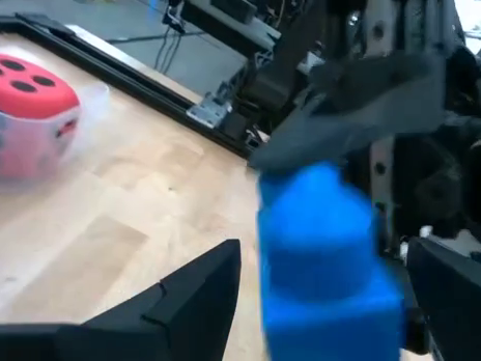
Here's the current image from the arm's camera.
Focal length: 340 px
### Along the approach direction, how far must the gripper still advance to reach the red die at (20, 100)?
(A) 66.6 centimetres
(B) 26.7 centimetres
(C) 16.9 centimetres
(D) 42.2 centimetres
C

### Say whether the arm needs to shift left or right to align with the red die at (20, 100).
(A) left
(B) right
A

